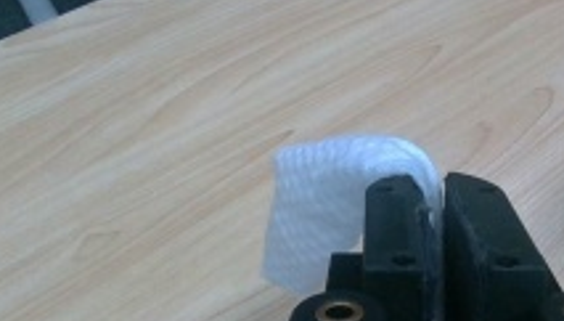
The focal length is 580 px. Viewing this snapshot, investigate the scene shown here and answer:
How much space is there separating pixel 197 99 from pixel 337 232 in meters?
0.199

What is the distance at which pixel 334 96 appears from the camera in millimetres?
299

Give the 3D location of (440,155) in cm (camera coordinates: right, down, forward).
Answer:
(7.3, -0.3, 25.8)

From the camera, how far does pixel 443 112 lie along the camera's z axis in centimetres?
27.6

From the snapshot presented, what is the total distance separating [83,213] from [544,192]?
20.6 centimetres

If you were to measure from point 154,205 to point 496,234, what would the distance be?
21.1cm

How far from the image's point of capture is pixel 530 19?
0.312 meters

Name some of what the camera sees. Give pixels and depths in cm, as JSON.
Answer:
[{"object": "white wet wipe", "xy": [345, 197], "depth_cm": 12.4}]

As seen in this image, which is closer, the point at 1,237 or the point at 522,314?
the point at 522,314

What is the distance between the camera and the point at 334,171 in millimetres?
122

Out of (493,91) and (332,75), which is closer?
(493,91)

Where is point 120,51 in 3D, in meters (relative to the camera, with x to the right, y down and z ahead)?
(-0.092, -0.063, 0.361)

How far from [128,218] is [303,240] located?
0.474ft

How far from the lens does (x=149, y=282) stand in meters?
0.242

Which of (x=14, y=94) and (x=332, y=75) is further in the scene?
(x=14, y=94)

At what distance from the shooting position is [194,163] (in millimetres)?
284

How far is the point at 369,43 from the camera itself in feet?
1.060

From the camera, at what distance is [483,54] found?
30.0cm
